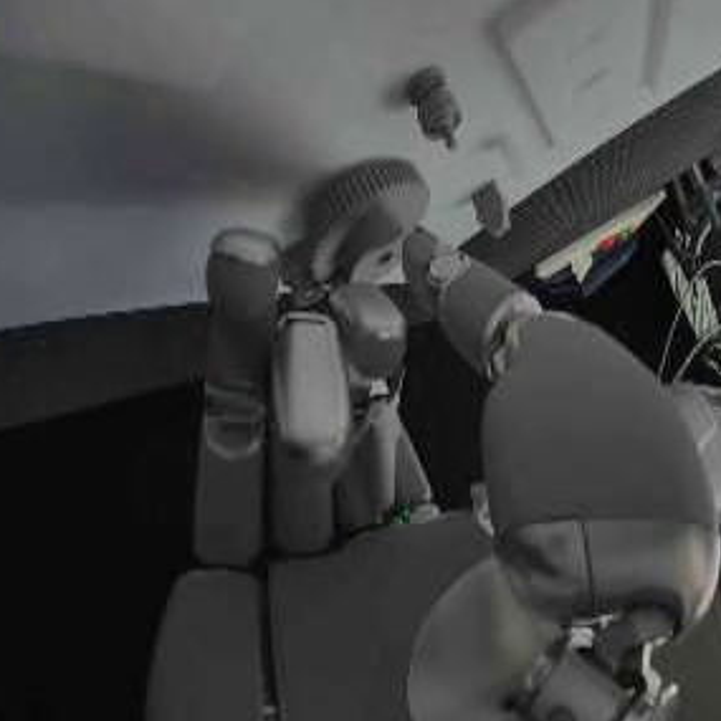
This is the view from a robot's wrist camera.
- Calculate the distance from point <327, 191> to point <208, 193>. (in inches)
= 1.8
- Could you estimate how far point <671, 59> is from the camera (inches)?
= 3.8
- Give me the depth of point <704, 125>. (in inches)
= 7.8
